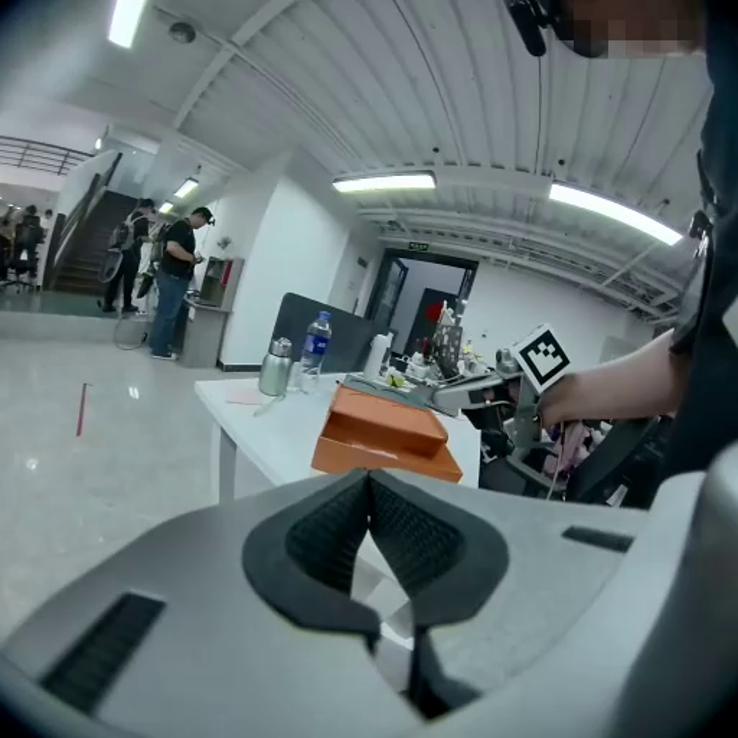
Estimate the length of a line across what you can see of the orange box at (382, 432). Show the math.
Real size: about 24.8 cm
Edge pixels: (323, 428), (448, 437)
Size in the image = sqrt((448 - 323)^2 + (437 - 428)^2) = 125 px
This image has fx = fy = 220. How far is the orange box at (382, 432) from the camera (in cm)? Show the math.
Distance from the camera = focal length * real size / size in the image = 220 * 24.8 / 125 = 43.6 cm
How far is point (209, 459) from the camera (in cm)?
105.0
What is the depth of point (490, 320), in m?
3.131
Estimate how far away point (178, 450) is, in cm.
98.8
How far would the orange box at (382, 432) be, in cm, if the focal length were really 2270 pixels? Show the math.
Distance from the camera = focal length * real size / size in the image = 2270 * 24.8 / 125 = 450.4 cm
